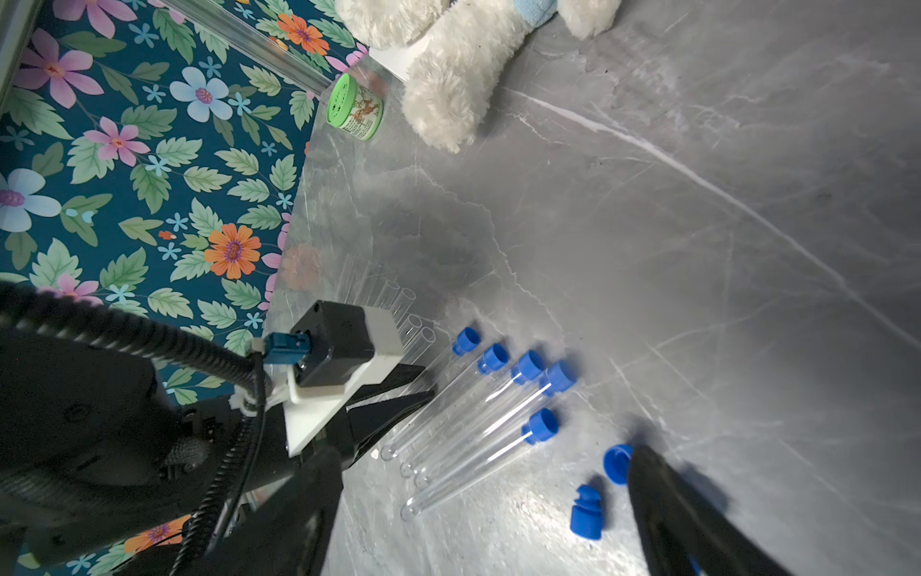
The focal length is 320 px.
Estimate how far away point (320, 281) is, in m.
0.498
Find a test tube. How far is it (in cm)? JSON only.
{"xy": [519, 437], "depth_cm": 21.2}
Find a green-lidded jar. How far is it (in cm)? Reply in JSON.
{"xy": [356, 109], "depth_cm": 43.4}
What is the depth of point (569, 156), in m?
0.230
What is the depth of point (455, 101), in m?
0.239
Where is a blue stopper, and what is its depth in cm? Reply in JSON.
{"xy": [586, 522], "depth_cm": 16.2}
